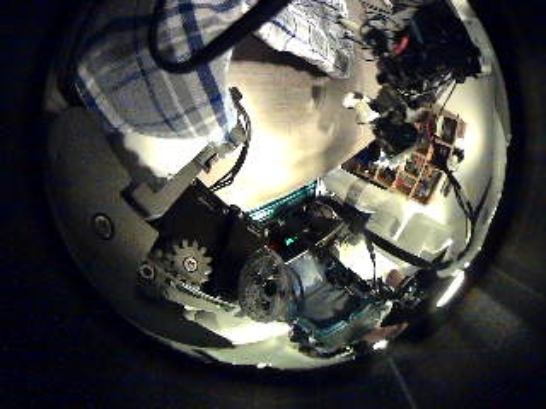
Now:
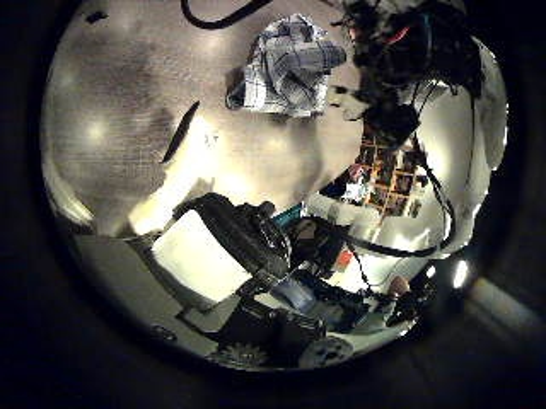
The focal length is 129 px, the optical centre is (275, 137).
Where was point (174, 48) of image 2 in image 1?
out of view
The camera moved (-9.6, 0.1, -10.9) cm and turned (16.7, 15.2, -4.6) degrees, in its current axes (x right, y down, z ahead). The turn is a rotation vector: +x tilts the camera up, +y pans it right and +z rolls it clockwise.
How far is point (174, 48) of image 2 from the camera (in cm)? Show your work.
In image 1: out of view, so can't triangulate
Depth ≈ 12.4 cm
